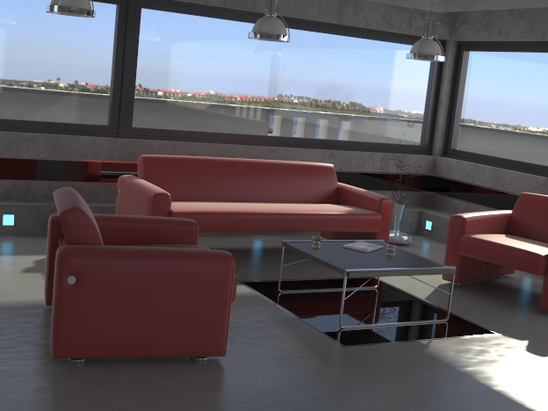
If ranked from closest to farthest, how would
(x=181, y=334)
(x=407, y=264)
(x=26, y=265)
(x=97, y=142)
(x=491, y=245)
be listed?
(x=181, y=334), (x=407, y=264), (x=26, y=265), (x=491, y=245), (x=97, y=142)

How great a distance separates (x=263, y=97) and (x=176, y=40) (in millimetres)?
1259

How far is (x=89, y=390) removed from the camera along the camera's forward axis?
4.13m

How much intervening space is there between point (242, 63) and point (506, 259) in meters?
3.73

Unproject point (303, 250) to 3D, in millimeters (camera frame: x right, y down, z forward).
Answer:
(230, 355, 6145)

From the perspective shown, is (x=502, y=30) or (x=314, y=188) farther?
(x=502, y=30)

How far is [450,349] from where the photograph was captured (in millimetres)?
5469

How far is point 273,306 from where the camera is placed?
6.04 meters

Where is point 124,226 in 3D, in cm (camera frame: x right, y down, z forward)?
(-104, 14, 538)

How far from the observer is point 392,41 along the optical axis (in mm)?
9656

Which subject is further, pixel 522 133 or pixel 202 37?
pixel 522 133

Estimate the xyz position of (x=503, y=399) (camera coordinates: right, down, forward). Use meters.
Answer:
(1.35, 1.14, 4.65)

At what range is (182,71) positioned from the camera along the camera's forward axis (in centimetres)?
847

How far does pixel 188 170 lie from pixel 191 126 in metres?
1.12

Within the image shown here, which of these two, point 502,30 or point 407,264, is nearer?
point 407,264

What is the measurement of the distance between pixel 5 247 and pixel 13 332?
230 cm

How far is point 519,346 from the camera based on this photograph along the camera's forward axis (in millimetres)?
5701

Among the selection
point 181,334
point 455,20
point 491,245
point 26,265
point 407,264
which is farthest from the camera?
point 455,20

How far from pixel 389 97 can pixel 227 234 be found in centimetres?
289

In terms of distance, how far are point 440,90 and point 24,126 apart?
5280 mm

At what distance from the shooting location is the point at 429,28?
778 cm

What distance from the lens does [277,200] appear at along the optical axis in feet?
26.7

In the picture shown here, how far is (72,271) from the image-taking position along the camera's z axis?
433 cm
